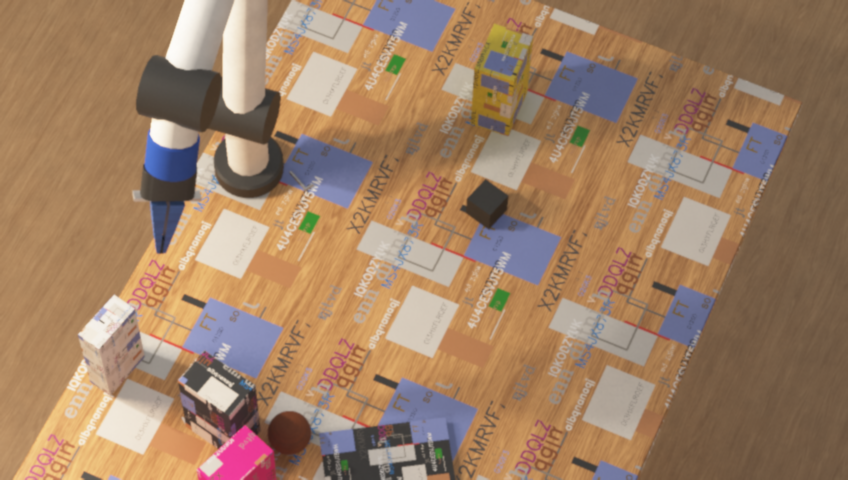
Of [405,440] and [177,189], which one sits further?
[405,440]

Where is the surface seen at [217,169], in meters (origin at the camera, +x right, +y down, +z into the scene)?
(-0.333, -0.114, 3.732)

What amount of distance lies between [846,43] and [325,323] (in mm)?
1699

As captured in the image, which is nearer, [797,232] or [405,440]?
[405,440]

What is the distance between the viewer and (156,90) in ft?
10.328

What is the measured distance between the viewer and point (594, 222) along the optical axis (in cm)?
373.7

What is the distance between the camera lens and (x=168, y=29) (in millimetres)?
4853

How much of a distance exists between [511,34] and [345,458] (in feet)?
2.410

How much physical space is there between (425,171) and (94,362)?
64.7cm

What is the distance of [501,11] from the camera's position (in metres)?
3.932

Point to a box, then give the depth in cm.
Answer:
(217, 400), 339.1 cm

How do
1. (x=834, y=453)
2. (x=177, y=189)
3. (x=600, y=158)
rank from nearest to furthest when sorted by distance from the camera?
(x=177, y=189)
(x=600, y=158)
(x=834, y=453)

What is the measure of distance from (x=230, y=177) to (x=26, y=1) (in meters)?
1.332

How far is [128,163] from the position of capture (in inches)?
184.84

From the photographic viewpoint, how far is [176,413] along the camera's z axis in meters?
3.562

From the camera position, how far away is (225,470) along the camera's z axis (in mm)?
3343

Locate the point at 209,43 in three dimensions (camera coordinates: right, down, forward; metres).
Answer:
(-0.294, -0.270, 3.178)

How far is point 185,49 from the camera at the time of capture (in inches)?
124.68
